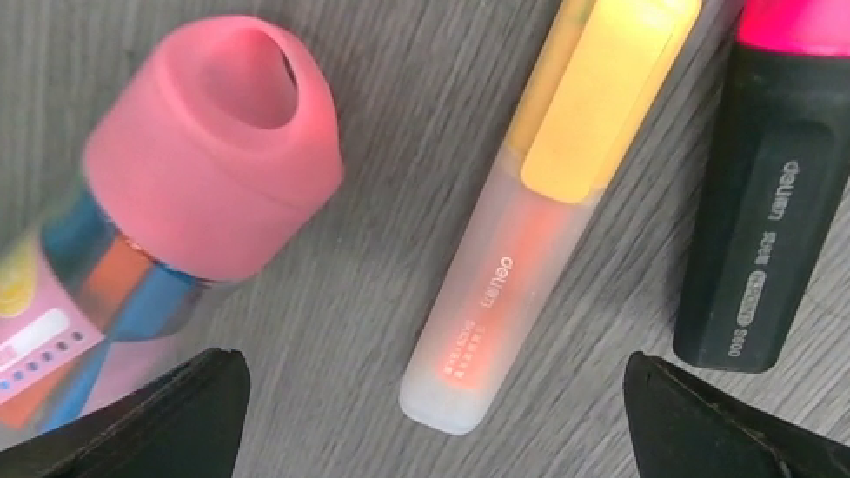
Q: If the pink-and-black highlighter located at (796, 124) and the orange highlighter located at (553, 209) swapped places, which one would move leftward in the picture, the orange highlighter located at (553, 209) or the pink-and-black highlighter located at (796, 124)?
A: the pink-and-black highlighter
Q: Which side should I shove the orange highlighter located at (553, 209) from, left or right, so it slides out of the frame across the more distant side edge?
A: right
